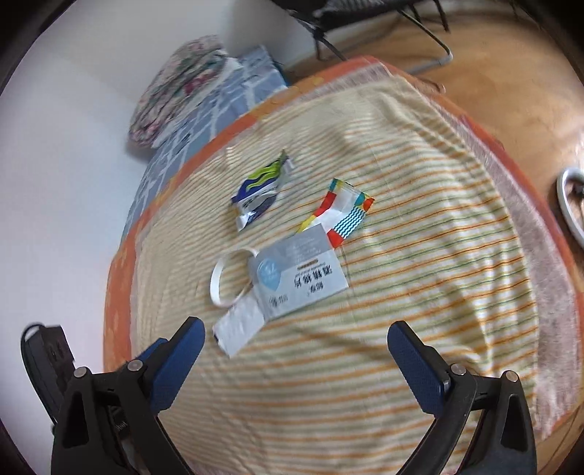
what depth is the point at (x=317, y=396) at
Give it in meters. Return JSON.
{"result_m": 0.153}

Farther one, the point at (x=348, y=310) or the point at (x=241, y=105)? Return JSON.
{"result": "point at (x=241, y=105)"}

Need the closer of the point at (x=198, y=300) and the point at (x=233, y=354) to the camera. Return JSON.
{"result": "point at (x=233, y=354)"}

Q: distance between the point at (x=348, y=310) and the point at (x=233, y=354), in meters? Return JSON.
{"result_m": 0.125}

